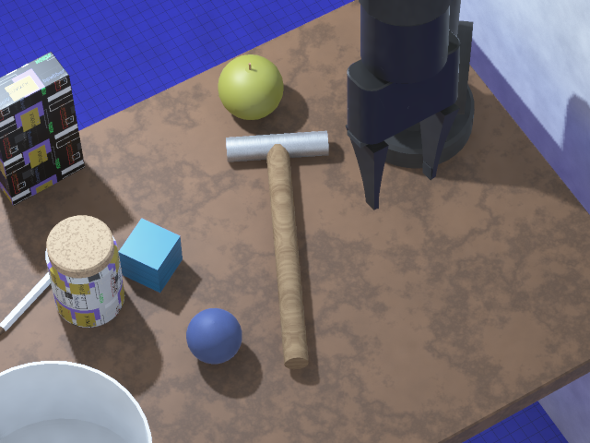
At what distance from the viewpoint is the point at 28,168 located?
2.082 metres

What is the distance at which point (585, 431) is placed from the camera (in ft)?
8.508

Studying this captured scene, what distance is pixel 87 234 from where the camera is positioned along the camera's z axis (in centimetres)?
196.5

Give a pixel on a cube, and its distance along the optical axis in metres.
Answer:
(150,255), 2.030 metres

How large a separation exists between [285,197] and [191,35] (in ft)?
3.271

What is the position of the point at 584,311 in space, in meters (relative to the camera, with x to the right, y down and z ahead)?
(0.300, 0.093, 2.046)

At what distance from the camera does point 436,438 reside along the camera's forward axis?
1.969m

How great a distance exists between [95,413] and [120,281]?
5.58 inches

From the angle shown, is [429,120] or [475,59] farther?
[475,59]

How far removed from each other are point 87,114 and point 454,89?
1387 mm

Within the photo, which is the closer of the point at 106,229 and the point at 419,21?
the point at 419,21

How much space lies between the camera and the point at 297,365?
2.003 metres

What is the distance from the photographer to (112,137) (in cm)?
216.6

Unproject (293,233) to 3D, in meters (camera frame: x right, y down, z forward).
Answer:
(-0.001, 0.012, 2.073)

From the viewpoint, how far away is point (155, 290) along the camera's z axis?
2.061m

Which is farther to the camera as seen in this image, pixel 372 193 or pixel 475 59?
pixel 475 59

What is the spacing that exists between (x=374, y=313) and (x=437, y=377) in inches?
3.82

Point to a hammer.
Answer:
[284, 224]

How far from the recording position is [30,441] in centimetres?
196.5
